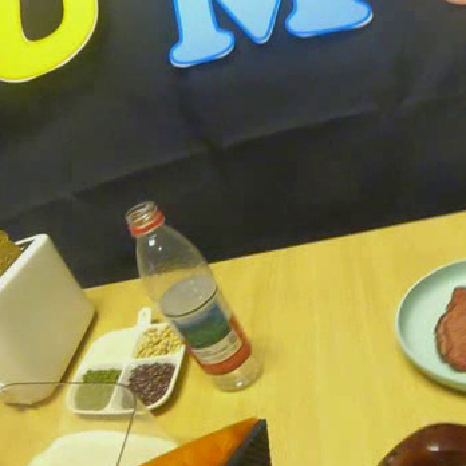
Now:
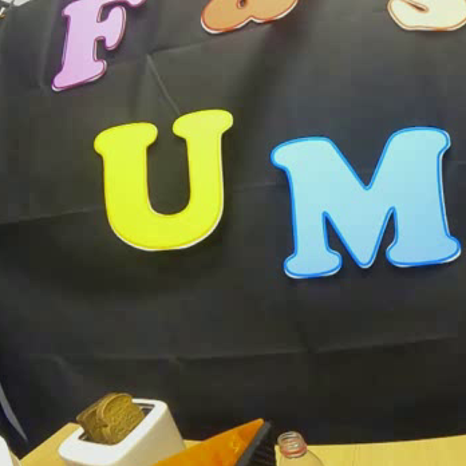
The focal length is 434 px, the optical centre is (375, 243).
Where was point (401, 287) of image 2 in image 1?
[306, 61]
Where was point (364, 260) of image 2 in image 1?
[260, 34]
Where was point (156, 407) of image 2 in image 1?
[35, 242]
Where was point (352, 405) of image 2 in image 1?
[269, 212]
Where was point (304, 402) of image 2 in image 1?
[209, 210]
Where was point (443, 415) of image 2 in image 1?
[375, 205]
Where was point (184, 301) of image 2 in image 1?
[70, 129]
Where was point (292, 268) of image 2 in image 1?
[179, 57]
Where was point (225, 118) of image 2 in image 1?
out of view
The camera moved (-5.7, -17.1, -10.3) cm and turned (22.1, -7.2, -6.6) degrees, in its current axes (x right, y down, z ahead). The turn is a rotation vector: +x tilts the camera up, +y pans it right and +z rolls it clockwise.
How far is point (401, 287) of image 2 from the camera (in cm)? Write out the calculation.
Match in image 1: (306, 61)
Lens distortion: too large to triangulate
Depth by eye ~ 85.8 cm
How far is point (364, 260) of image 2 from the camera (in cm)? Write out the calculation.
Match in image 1: (260, 34)
Lens distortion: too large to triangulate
Depth by eye ~ 85.5 cm
